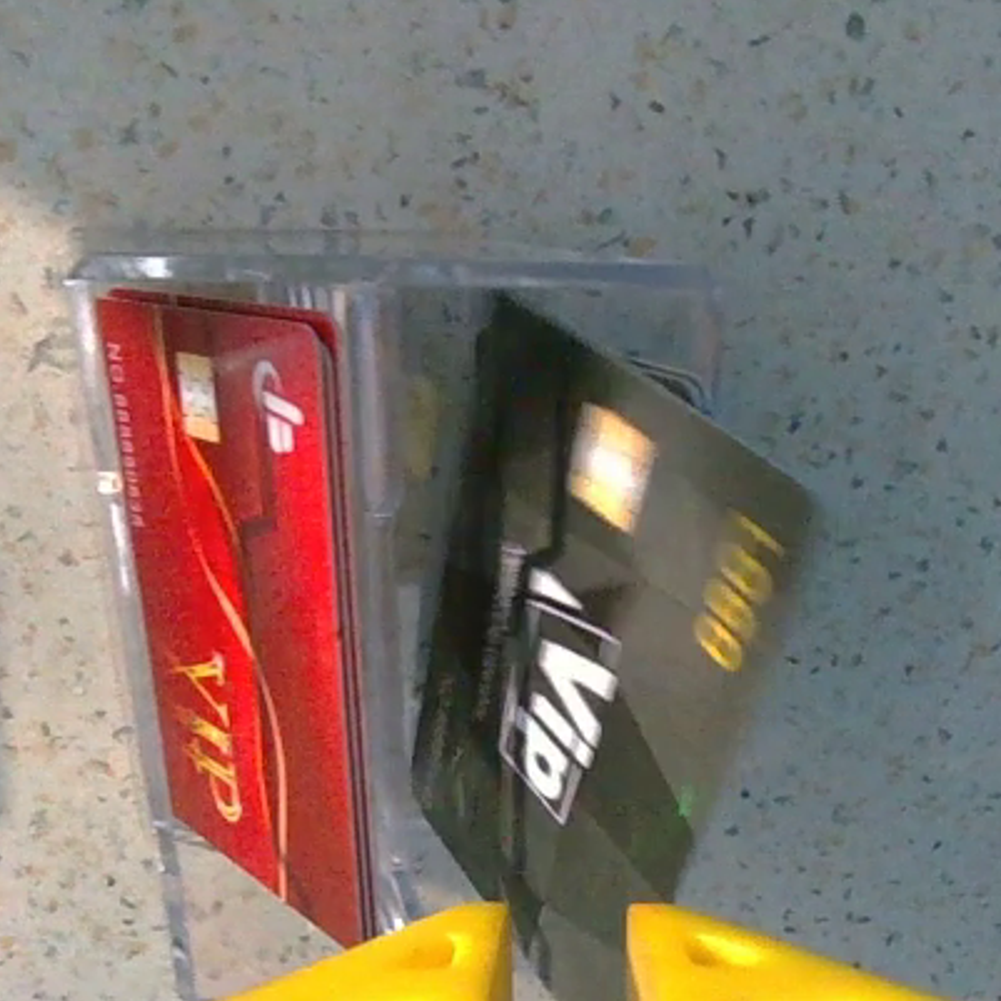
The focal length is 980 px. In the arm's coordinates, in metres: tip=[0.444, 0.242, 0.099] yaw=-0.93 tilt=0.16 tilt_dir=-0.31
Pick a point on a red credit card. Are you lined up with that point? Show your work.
Red credit card: pixel (240, 605)
Going straight down, the gripper lands at: (532, 767)
Error right in the image ≈ -0.037 m
Error up in the image ≈ 0.018 m
Image right, in the arm's axes = (cos(yaw), sin(yaw)) = (cos(-0.93), sin(-0.93)) = (0.598, -0.802)
Image up, in the arm's axes = (-sin(yaw), cos(yaw)) = (0.802, 0.598)
Move = error right × image right + error up × image up = -0.037 × (0.598, -0.802) + 0.018 × (0.802, 0.598) = (-0.008, 0.040) m
Goal = tip + move = (0.444, 0.242) + (-0.008, 0.040) = (0.436, 0.282) m
Length of the move = √((-0.008)² + 0.040²) = 0.041 m
Lined up (within 0.02 m)? 0.041 ≥ 0.02, so no
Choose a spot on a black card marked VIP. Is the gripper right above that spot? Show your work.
Black card marked VIP: pixel (602, 627)
Going straight down, the gripper lands at: (532, 767)
Error right in the image ≈ 0.008 m
Error up in the image ≈ 0.021 m
Image right, in the arm's axes = (cos(yaw), sin(yaw)) = (cos(-0.93), sin(-0.93)) = (0.598, -0.802)
Image up, in the arm's axes = (-sin(yaw), cos(yaw)) = (0.802, 0.598)
Move = error right × image right + error up × image up = 0.008 × (0.598, -0.802) + 0.021 × (0.802, 0.598) = (0.022, 0.006) m
Goal = tip + move = (0.444, 0.242) + (0.022, 0.006) = (0.466, 0.248) m
Length of the move = √(0.022² + 0.006²) = 0.023 m
Lined up (within 0.02 m)? 0.023 ≥ 0.02, so no
